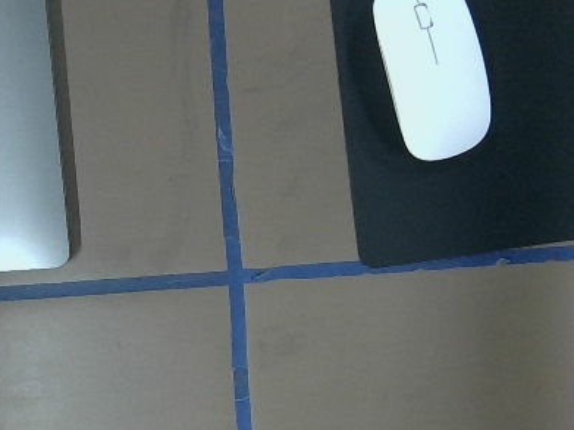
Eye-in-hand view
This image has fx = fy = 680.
The surface at (306, 418) lies at a distance from the black mat located at (538, 197) of about 21.3 cm.
The mouse located at (433, 66) lies at a distance from the surface at (218, 332) of about 21.6 cm.
The surface at (320, 207) lies at a distance from the surface at (157, 112) of about 12.3 cm.
The surface at (285, 37) lies at a distance from the surface at (513, 122) of about 15.7 cm.
The camera is separated from the black mat located at (538, 197) by 46.5 cm.
From where the picture was taken, the mouse located at (433, 66) is about 42.6 cm away.
The camera's distance to the surface at (285, 37) comes out to 44.2 cm.
Judging by eye, the surface at (218, 332) is 45.1 cm from the camera.
